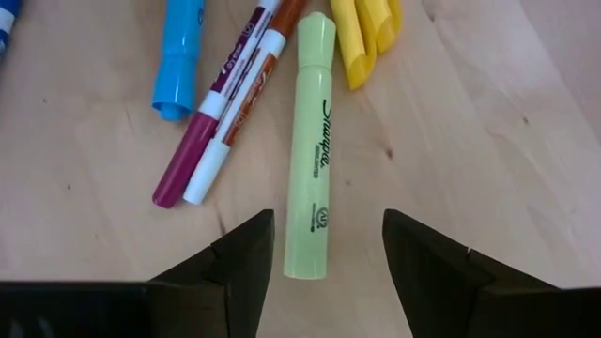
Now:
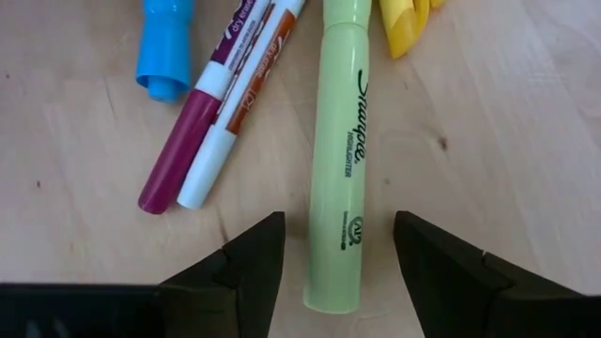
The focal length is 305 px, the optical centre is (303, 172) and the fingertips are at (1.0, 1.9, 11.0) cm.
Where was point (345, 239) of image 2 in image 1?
[314, 223]
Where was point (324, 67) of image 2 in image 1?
[298, 96]
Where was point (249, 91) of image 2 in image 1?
[240, 113]
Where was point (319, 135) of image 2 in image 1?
[294, 147]
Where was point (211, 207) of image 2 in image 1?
[211, 202]
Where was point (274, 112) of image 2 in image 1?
[260, 130]
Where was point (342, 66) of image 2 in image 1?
[311, 96]
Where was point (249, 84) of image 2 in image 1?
[240, 108]
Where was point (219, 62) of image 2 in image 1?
[216, 91]
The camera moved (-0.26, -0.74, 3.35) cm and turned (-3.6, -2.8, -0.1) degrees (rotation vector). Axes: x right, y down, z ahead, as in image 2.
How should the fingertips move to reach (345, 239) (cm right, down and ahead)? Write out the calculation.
Match in image 1: (314, 223)
Lens distortion: small
Corrected for the turn = (314, 223) rotated by (3.6, 2.8, 0.1) degrees = (329, 204)
Disparity in y = 204 - 239 = -35 px
Pixels from centre = 204 - 172 = 32 px
Depth = (focal length * move down - pixels from centre * move ahead) / disparity = (305 * (-0.74) - 32 * 3.35) / (-35) = (-225.7 - 107.2) / (-35) = -332.9 / (-35) = 9.5 cm
Right of the camera = (x - centre x) * depth / focal length = (345 - 303) * 9.5 / 305 = 1.3 cm
Down from the camera = (y - centre y) * depth / focal length = (239 - 172) * 9.5 / 305 = 2.1 cm
From the fingertips = (right, down, depth) - fingertips = (1.3, 2.1, 9.5) - (1.0, 1.9, 11.0) = (0.3, 0.2, -1.5) cm
Between the fingers? yes
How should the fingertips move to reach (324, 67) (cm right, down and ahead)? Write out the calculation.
Match in image 1: (298, 96)
Lens distortion: small
Corrected for the turn = (298, 96) rotated by (3.6, 2.8, 0.1) degrees = (313, 75)
Disparity in x = 313 - 324 = -11 px
Pixels from centre = 313 - 303 = 10 px
Depth = (focal length * move right - pixels from centre * move ahead) / disparity = (305 * (-0.26) - 10 * 3.35) / (-11) = (-79.3 - 33.5) / (-11) = -112.8 / (-11) = 10.3 cm
Right of the camera = (x - centre x) * depth / focal length = (324 - 303) * 10.3 / 305 = 0.7 cm
Down from the camera = (y - centre y) * depth / focal length = (67 - 172) * 10.3 / 305 = -3.5 cm
From the fingertips = (right, down, depth) - fingertips = (0.7, -3.5, 10.3) - (1.0, 1.9, 11.0) = (-0.3, -5.4, -0.7) cm
Between the fingers? no
